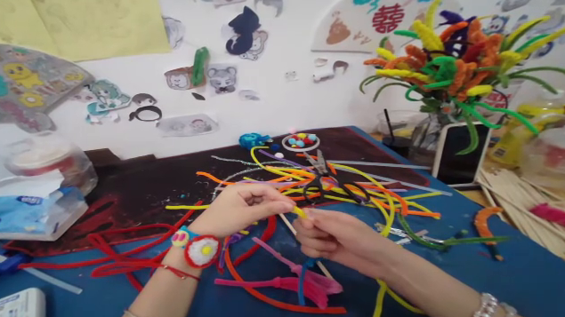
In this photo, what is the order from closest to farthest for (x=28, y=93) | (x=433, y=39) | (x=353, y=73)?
(x=433, y=39) → (x=28, y=93) → (x=353, y=73)

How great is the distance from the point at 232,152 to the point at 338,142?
24.8 centimetres

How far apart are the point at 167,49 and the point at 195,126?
0.746 feet

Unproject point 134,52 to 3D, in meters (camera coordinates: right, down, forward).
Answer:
(-0.282, -0.267, 0.481)

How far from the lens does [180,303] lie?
0.865 feet

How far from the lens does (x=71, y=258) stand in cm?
37.1

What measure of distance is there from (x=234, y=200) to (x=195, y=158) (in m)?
0.373

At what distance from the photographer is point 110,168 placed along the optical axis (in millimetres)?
605

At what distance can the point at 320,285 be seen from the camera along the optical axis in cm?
34.9

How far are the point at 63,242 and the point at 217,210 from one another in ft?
0.984

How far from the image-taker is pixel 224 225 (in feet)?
1.001

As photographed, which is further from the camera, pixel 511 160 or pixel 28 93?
pixel 511 160

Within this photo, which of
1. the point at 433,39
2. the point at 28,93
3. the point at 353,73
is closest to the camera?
the point at 433,39

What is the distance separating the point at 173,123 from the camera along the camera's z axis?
61.3cm

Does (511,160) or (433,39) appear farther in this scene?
(511,160)

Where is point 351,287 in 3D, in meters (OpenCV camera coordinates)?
(0.076, 0.201, 0.362)

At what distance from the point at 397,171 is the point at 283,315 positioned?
0.394 m

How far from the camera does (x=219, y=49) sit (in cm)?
52.9

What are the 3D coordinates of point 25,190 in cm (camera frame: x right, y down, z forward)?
(-41.2, 7.0, 39.2)

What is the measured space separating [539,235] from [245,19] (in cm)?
67.1

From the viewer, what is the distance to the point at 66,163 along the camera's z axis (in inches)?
17.18

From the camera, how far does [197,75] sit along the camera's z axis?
20.99 inches

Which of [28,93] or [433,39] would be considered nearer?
[433,39]
